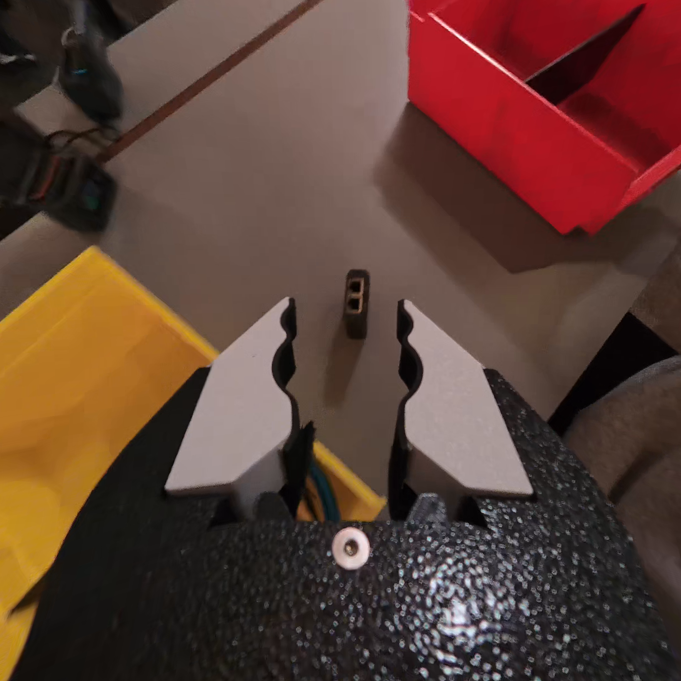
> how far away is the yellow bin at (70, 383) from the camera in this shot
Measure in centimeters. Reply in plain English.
Estimated at 29.6 cm.
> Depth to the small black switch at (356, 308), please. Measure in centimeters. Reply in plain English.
28.9 cm from the camera.
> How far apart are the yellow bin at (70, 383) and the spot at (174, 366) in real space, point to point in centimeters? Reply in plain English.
About 8.8 cm apart.
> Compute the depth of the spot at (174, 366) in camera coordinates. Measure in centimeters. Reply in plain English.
31.9 cm, roughly.
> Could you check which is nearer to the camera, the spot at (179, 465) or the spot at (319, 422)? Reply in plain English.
Going with the spot at (179, 465).
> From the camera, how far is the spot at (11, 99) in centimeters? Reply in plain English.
136.7 cm from the camera.
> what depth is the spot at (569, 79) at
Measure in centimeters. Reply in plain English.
The spot at (569, 79) sits about 33.6 cm away.
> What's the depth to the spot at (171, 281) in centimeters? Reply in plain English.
34.8 cm, roughly.
